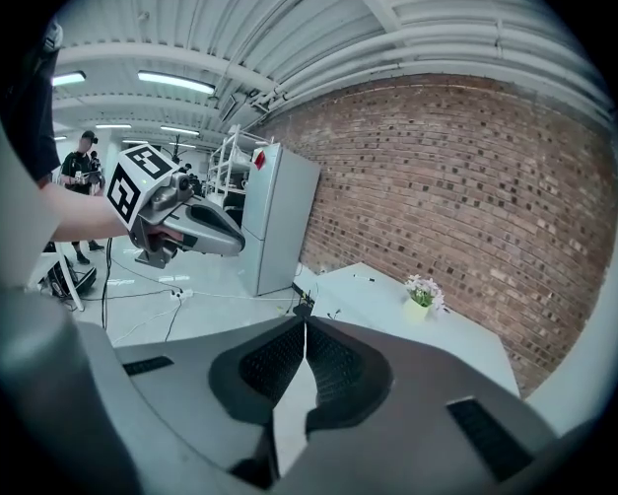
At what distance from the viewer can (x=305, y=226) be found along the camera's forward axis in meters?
1.64

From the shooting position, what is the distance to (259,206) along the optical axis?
4.304 feet

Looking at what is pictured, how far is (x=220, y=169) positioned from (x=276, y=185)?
6.909 ft

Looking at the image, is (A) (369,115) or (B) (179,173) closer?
(B) (179,173)

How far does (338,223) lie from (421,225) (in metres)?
0.71

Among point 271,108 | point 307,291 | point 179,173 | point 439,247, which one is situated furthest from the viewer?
point 271,108

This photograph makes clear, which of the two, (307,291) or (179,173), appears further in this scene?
(307,291)

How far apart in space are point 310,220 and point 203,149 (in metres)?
5.19

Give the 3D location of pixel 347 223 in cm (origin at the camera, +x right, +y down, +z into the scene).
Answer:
(34.8, -21.8, 131.5)

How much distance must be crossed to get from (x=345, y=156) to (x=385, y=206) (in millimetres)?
647

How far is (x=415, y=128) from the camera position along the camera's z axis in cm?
80.0

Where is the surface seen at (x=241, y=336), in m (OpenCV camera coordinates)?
(-0.035, 0.048, 0.069)

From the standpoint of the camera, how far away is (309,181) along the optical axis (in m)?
1.52

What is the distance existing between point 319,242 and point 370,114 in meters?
1.35

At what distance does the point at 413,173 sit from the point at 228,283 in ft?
6.33

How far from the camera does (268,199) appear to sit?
4.099 feet

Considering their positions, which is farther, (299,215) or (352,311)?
(299,215)

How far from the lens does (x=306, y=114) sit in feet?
5.34

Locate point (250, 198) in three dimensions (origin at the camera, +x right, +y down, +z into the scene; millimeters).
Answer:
(-603, -505, 1441)

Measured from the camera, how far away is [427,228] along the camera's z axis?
858 millimetres

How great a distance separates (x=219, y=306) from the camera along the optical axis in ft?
3.46

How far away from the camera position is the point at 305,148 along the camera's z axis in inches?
65.19

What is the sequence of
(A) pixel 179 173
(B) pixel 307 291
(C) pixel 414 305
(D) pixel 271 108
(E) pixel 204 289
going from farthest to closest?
(D) pixel 271 108 > (B) pixel 307 291 > (E) pixel 204 289 > (C) pixel 414 305 > (A) pixel 179 173
